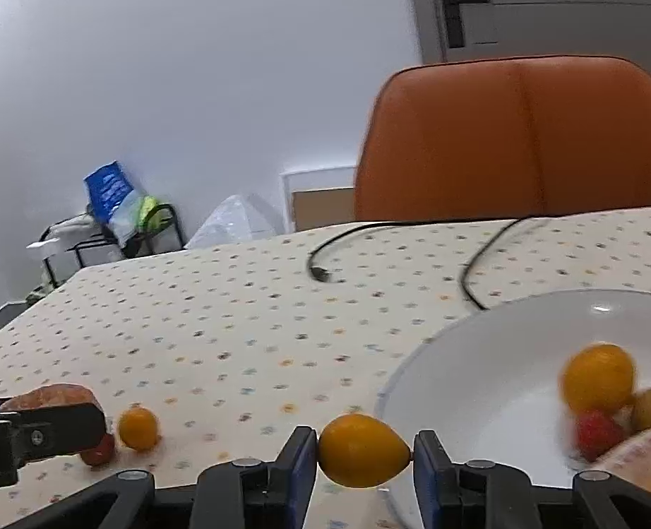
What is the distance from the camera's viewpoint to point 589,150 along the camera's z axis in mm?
590

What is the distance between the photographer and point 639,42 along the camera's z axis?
51.10 inches

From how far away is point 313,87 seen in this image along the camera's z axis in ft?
5.49

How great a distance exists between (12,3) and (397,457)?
8.253 ft

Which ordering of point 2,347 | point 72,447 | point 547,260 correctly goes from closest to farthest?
point 72,447 < point 547,260 < point 2,347

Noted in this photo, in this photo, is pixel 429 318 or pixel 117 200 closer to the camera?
pixel 429 318

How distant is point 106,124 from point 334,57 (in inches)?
37.66

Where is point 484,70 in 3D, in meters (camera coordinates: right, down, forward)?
(0.197, -0.251, 0.620)

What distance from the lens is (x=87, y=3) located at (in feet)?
5.72

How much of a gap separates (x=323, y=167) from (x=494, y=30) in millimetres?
722

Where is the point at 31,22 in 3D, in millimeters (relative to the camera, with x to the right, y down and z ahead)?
(-1266, -1057, 1832)

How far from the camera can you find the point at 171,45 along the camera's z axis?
5.699 feet

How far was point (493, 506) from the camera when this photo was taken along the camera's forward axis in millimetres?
77

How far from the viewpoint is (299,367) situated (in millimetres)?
327

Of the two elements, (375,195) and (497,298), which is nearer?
(497,298)

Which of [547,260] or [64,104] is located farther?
[64,104]

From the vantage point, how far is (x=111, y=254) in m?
1.99

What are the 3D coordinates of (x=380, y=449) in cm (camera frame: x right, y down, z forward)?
(1.4, 4.7, 12.9)

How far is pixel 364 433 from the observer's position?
0.430 ft

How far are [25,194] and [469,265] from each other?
2.38 metres

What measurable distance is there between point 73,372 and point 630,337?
1.296 ft

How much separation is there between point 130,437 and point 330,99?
1.54 m

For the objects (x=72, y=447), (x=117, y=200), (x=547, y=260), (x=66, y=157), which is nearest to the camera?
(x=72, y=447)
